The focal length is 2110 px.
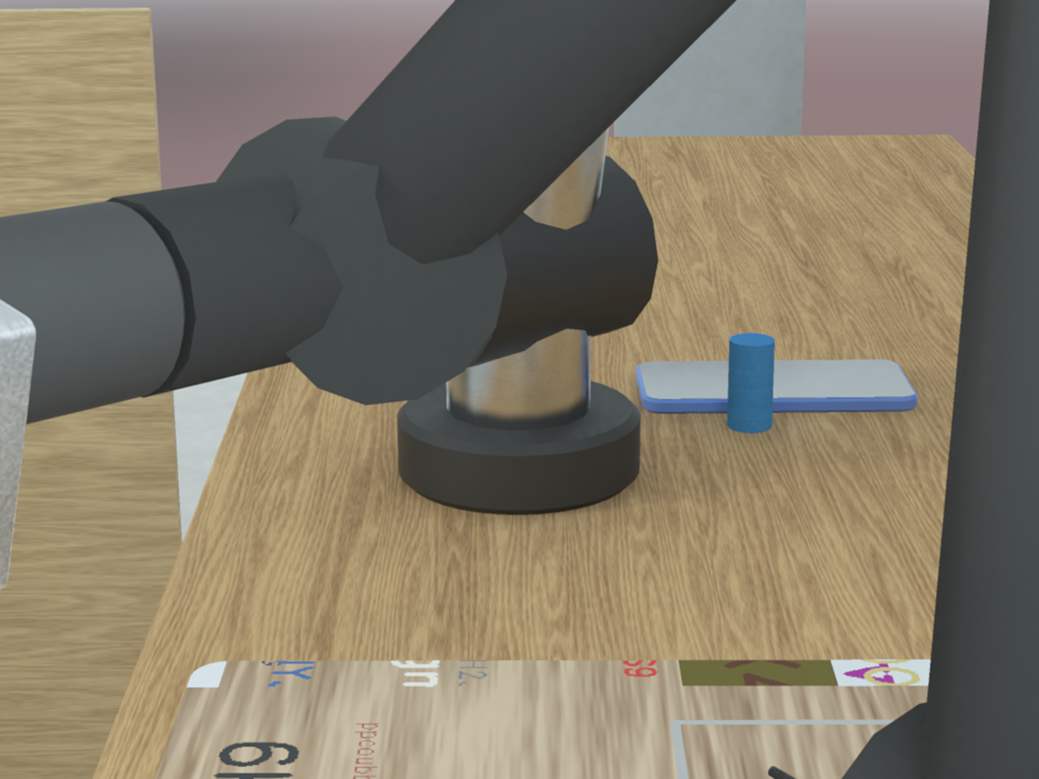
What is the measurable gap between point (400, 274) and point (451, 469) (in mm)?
503

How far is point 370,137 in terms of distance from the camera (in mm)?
488

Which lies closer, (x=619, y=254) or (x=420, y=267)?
(x=420, y=267)

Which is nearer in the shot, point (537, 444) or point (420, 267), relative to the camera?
point (420, 267)

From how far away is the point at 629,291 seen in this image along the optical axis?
3.309ft

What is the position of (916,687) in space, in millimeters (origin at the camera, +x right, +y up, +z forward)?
(154, -115, 818)

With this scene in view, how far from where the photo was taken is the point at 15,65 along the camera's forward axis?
158.0 centimetres

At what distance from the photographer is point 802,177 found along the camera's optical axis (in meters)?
1.702

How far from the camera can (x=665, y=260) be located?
145.1 cm

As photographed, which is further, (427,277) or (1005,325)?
(427,277)

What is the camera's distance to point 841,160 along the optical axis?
5.783ft

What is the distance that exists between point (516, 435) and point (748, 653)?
19.5cm

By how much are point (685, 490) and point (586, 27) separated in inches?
23.31

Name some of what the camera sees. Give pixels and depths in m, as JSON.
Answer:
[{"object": "cylinder", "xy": [751, 383], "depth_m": 1.097}]

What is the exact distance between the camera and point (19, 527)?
1694 millimetres

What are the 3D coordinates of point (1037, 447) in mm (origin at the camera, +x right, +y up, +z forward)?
(104, -12, 422)

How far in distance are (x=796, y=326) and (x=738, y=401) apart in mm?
204

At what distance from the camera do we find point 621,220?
0.998 metres
